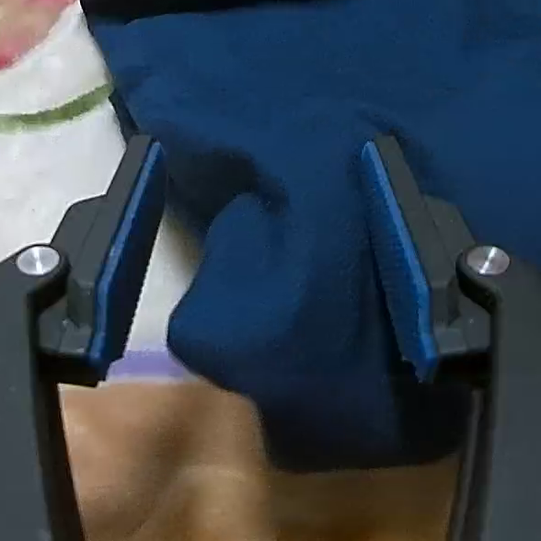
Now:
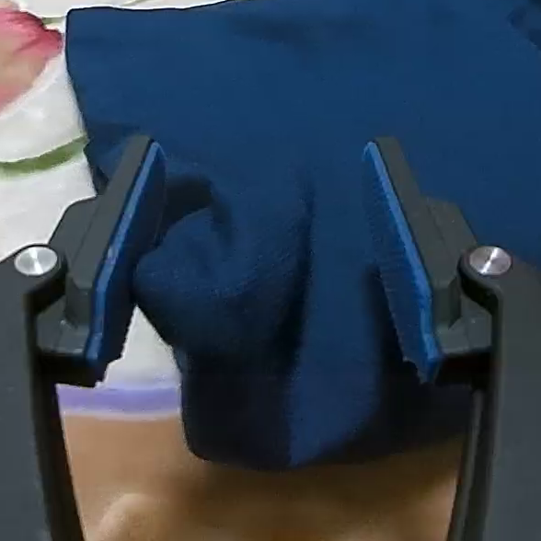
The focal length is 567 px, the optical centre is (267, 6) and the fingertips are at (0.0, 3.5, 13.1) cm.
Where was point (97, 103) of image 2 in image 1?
[119, 48]
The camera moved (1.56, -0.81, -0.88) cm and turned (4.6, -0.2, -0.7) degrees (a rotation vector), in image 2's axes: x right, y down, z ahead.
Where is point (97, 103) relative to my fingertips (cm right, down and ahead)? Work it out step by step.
In image 1: (119, 48)
Lens distortion: too large to triangulate
Estimated depth ≈ 27.8 cm
Right of the camera ≈ -8.7 cm
Down from the camera ≈ 5.0 cm
From the fingertips = (right, down, depth) - fingertips = (-8.7, 5.0, 27.8) - (0.0, 3.5, 13.1) = (-8.7, 1.5, 14.7) cm
Between the fingers? no
